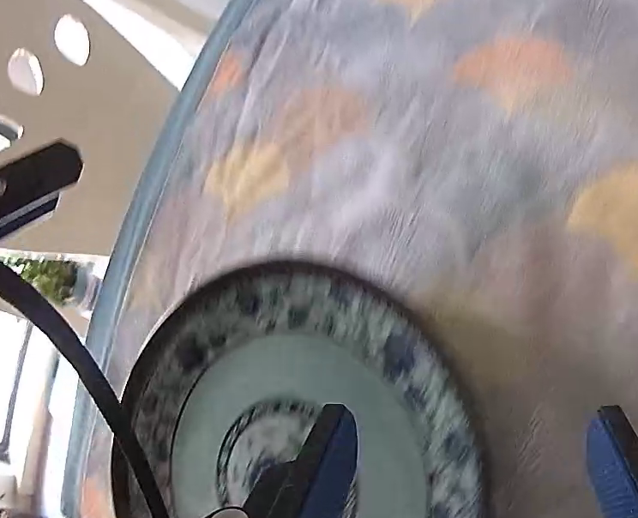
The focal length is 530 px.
**Compute the depth of the spot at pixel [220, 419] in camera coordinates. In cm, please. A rough figure will do.**
22 cm

**How far away from the viewer does the round blue-and-white floral porcelain plates seen at [388, 478] sit, in cm? A rough figure will do.**
18 cm

**The spot at pixel [45, 139] is how far from the camera, in cm? A rough figure will do.**
45 cm

